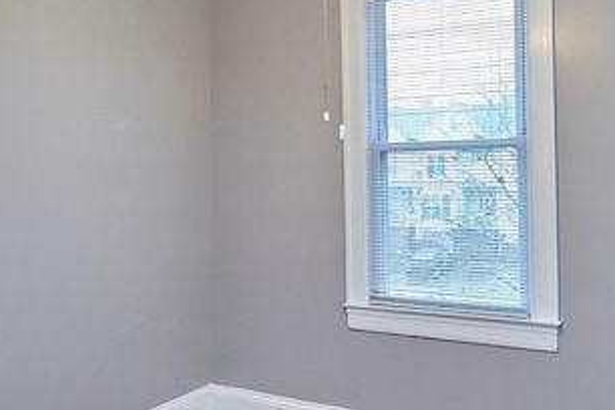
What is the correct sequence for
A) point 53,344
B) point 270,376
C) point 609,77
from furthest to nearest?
point 270,376
point 53,344
point 609,77

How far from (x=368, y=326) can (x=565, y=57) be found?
1.53m

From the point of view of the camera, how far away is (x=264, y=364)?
3.34 metres

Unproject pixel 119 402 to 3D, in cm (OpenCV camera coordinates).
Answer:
(-86, 93, 307)

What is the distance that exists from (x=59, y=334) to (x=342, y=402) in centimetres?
132

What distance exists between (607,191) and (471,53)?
855mm

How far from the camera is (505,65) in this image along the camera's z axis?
2.56 metres

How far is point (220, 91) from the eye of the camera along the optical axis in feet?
11.4

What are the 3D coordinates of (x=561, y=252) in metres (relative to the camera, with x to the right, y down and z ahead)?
(1.07, 0.20, 2.43)

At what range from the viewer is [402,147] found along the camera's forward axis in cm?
287

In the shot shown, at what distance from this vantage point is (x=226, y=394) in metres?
3.47

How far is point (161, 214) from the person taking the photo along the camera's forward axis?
3263 millimetres

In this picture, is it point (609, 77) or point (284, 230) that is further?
point (284, 230)

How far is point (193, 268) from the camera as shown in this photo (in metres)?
3.43

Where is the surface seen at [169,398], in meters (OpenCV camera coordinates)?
(-0.68, 1.00, 3.32)

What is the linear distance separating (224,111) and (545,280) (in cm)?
194

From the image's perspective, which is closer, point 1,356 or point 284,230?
point 1,356

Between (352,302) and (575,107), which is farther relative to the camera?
(352,302)

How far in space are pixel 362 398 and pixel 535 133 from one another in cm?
152

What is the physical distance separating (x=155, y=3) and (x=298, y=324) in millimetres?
1783

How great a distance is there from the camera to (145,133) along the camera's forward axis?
3176 millimetres

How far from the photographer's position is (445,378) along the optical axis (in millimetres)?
2742

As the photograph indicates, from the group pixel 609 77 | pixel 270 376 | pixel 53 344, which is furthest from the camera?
pixel 270 376
